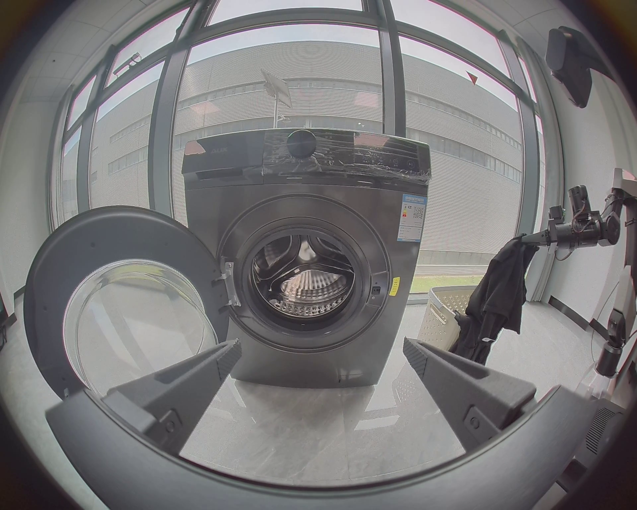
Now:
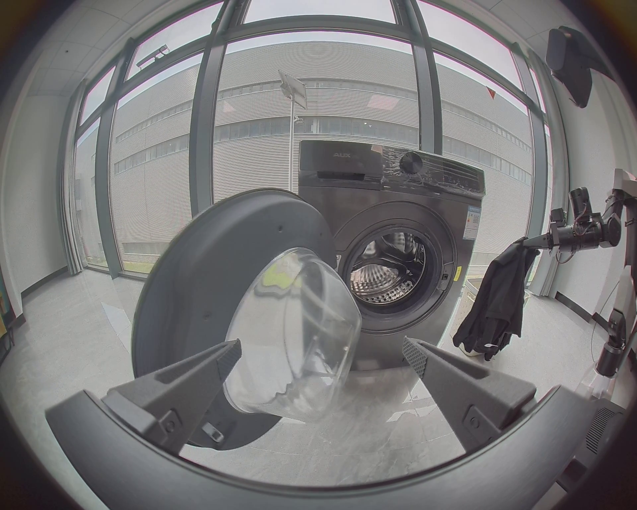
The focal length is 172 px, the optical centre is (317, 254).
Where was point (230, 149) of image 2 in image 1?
hidden
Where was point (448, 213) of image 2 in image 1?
[368, 206]
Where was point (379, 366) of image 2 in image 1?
[314, 386]
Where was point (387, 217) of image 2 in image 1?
[278, 216]
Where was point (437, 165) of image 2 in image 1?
[344, 142]
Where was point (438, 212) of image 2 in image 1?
[351, 206]
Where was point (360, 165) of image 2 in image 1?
[238, 158]
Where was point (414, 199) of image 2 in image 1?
[312, 190]
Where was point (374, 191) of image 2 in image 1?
[256, 187]
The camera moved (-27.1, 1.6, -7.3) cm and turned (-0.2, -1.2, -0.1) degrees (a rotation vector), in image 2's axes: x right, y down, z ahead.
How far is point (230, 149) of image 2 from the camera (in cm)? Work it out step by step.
Match in image 1: hidden, so can't triangulate
Estimated depth ≈ 98.2 cm
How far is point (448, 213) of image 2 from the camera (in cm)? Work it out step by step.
Match in image 1: (368, 206)
Lens distortion: too large to triangulate
Estimated depth ≈ 43.3 cm
